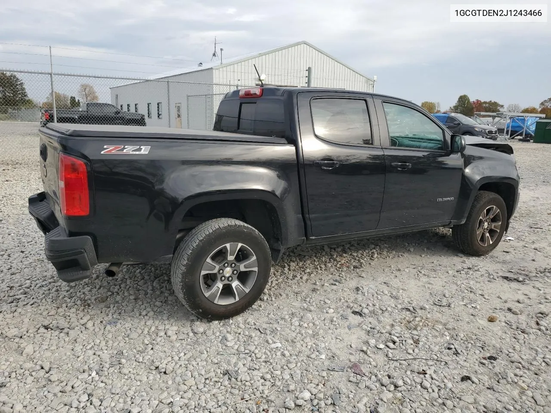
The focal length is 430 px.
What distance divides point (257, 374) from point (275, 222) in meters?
1.25

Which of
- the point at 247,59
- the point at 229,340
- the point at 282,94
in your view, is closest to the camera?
the point at 229,340

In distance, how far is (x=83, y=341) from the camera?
3039 mm

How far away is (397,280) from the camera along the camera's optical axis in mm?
4195

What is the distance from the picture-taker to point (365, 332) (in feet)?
10.6

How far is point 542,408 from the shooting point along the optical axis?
2430mm

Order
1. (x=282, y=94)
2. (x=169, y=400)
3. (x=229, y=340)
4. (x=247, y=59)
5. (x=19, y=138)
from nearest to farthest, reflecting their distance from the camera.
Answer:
(x=169, y=400), (x=229, y=340), (x=282, y=94), (x=19, y=138), (x=247, y=59)

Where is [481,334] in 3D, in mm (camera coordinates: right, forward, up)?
(1539, 3186, -958)

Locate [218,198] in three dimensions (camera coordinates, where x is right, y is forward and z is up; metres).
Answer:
(-0.42, 3.13, 0.06)

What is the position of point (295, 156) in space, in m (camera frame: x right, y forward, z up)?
(0.16, 3.47, 0.40)

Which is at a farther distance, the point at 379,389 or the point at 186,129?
the point at 186,129

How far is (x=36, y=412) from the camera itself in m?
2.35

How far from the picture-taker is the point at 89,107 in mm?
15789

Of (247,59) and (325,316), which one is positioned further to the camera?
(247,59)

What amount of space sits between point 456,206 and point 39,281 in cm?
424

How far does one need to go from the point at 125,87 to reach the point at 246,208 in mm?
33063

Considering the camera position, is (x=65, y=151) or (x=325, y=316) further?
(x=325, y=316)

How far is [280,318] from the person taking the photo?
3.41 meters

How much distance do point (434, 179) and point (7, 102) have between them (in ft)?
41.4

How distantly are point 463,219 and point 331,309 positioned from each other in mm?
2085

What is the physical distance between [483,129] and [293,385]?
20.9 metres

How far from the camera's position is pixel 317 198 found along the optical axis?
3621mm

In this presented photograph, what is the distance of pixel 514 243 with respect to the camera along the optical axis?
17.8 feet
